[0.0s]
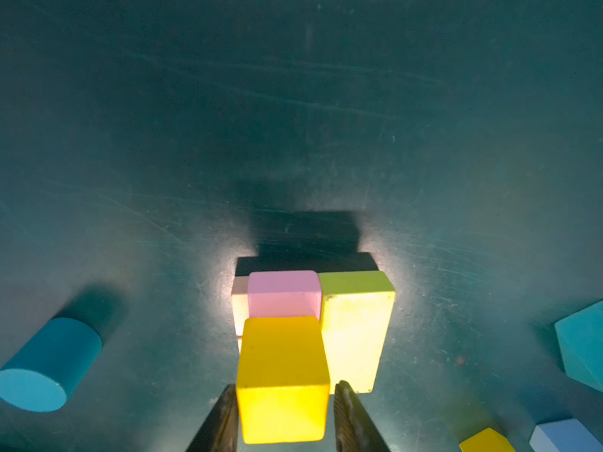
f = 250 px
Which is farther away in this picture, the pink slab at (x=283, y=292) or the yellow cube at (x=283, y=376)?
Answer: pink slab
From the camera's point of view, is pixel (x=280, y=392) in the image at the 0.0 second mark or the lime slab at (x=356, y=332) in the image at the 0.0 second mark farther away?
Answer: lime slab at (x=356, y=332) in the image at the 0.0 second mark
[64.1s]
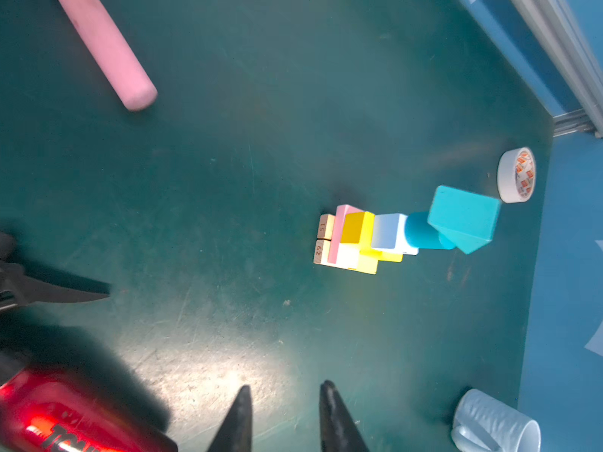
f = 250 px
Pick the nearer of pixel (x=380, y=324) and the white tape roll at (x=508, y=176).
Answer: pixel (x=380, y=324)
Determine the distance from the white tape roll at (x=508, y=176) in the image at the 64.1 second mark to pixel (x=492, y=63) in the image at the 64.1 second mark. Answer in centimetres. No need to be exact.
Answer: 19
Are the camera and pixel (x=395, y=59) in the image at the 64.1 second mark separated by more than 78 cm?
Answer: No
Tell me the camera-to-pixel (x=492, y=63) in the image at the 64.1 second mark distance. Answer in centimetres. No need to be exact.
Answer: 49
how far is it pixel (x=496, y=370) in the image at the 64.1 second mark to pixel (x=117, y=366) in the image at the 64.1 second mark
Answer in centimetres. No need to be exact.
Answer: 65
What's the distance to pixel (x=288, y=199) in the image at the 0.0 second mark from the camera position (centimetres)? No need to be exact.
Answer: 11
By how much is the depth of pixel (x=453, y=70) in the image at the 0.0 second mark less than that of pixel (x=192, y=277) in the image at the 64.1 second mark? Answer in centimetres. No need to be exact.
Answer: 11
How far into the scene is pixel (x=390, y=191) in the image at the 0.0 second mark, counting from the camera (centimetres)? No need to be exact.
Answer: 12
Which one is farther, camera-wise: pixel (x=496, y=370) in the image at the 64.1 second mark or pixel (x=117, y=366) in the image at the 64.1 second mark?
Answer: pixel (x=496, y=370) in the image at the 64.1 second mark
